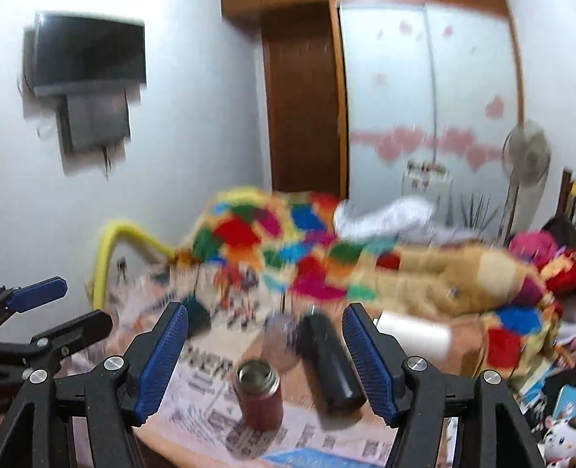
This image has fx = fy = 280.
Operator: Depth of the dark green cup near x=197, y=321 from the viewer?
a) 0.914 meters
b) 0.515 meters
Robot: b)
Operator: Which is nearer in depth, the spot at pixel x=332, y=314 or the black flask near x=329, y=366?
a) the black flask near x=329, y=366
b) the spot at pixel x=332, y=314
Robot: a)
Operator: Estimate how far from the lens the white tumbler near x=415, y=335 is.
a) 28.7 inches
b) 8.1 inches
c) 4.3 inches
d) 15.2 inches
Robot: d)
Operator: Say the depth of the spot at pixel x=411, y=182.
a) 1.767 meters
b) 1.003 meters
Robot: a)
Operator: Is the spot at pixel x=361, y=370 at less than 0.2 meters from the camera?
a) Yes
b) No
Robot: a)
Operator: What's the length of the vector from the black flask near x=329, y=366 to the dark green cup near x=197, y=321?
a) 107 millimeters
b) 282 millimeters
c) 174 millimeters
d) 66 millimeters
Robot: b)
